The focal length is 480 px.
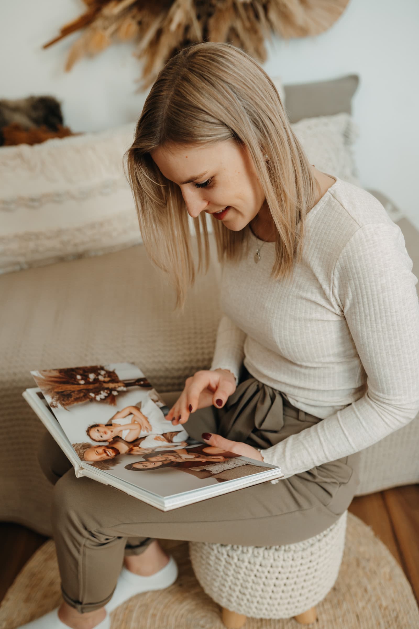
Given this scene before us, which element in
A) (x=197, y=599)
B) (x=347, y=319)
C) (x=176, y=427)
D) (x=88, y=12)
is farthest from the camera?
(x=88, y=12)

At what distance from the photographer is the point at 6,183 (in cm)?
136

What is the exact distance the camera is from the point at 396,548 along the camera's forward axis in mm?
1083

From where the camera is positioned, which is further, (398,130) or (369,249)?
(398,130)

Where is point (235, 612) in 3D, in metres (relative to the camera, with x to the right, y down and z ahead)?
(0.05, 0.56, 0.92)

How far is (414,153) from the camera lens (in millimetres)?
1696

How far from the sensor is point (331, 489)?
78 centimetres

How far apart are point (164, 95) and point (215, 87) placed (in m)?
0.08

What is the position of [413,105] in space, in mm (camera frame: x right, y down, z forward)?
(682, -699, 1622)

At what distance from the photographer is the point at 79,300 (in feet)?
4.09

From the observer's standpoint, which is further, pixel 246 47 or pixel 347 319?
pixel 246 47

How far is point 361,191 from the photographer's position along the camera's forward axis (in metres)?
0.70

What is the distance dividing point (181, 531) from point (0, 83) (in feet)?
5.15

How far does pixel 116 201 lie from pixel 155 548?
95 cm

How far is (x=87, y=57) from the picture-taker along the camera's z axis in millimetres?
1627

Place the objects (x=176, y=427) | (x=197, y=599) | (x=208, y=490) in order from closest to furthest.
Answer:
1. (x=208, y=490)
2. (x=176, y=427)
3. (x=197, y=599)

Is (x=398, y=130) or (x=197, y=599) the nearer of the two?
(x=197, y=599)

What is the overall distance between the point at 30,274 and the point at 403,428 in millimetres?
1076

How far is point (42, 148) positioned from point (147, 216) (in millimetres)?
755

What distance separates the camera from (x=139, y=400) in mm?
829

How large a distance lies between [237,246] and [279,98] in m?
0.27

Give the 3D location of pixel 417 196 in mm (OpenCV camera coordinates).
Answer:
(751, -426, 1748)

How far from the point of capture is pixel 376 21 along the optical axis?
153 centimetres
